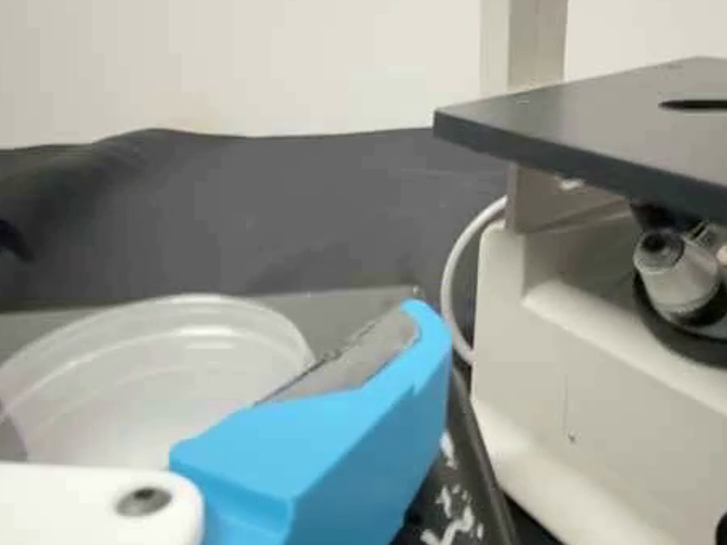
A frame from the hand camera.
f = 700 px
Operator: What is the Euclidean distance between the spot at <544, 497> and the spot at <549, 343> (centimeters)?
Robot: About 6.2 cm.
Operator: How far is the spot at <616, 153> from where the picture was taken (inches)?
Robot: The camera is 8.0 in from the spot at <616, 153>.
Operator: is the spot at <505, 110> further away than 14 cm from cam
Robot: Yes.
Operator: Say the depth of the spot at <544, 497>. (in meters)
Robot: 0.285 m.
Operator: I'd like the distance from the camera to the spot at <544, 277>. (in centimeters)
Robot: Roughly 30.5 cm.
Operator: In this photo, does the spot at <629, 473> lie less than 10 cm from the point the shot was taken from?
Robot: No.
